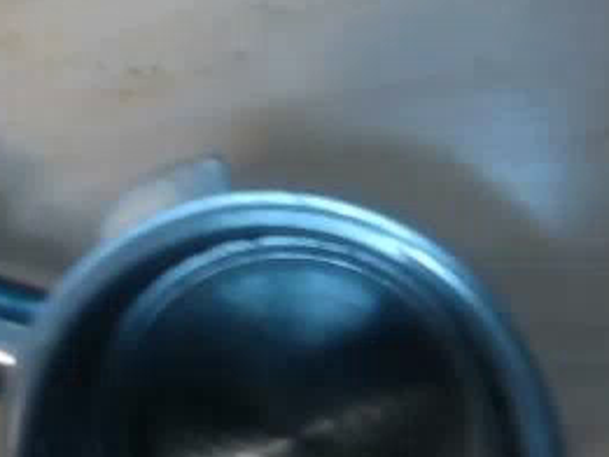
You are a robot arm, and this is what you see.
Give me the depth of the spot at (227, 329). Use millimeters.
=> 160 millimeters
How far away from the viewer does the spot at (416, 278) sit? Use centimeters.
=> 14.8 centimeters
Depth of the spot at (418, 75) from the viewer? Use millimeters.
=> 177 millimeters
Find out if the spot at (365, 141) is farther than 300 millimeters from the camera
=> Nope
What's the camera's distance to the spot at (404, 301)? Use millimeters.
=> 153 millimeters
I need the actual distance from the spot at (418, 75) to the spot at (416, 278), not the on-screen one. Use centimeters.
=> 3.7 centimeters
